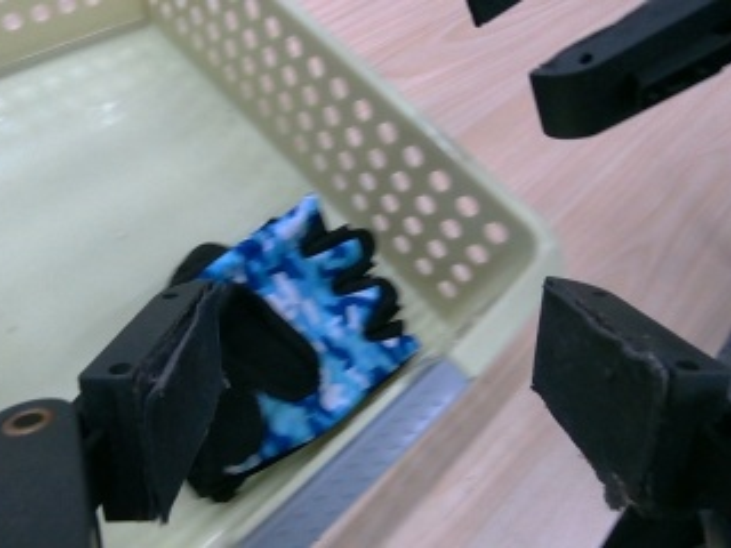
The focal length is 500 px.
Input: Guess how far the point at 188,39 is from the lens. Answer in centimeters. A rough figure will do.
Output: I'd estimate 27 cm.
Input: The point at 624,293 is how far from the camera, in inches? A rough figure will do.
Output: 11 in or so.
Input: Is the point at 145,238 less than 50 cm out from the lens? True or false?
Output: true
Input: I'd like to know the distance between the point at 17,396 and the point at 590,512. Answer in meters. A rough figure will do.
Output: Roughly 0.24 m in a straight line.
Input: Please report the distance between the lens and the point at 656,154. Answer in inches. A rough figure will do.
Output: About 14 in.
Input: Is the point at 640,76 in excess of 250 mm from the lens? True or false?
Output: false
